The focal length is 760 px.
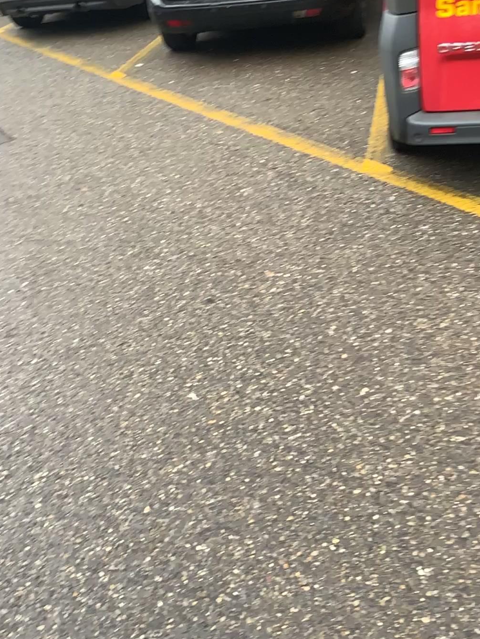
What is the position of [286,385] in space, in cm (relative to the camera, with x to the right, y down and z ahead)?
(15, 21, 247)

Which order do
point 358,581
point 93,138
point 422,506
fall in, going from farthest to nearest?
point 93,138 → point 422,506 → point 358,581

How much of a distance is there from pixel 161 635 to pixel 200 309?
138 cm

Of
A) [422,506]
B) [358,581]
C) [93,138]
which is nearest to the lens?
[358,581]

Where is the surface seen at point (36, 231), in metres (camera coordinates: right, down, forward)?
(-1.00, -0.43, 3.71)

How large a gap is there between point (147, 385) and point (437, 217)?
1.58m

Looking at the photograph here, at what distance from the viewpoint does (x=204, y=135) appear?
4677mm

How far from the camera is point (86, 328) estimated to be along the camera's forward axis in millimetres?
2898

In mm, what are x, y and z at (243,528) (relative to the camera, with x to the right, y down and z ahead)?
(9, 536, 1989)

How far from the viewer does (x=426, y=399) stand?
2.33 m

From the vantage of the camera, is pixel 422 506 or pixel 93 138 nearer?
pixel 422 506

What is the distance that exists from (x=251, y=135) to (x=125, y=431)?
268cm

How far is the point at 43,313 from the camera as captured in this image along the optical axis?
3.03 meters

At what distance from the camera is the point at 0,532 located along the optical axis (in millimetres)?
2071

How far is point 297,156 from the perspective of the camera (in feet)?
13.7

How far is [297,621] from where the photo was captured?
5.73 ft

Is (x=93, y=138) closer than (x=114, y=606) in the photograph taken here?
No

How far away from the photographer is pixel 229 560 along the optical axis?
1.91 metres

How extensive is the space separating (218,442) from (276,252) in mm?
1190

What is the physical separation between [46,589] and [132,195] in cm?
246

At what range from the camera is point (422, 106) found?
3.29 m

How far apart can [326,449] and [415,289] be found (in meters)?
0.93
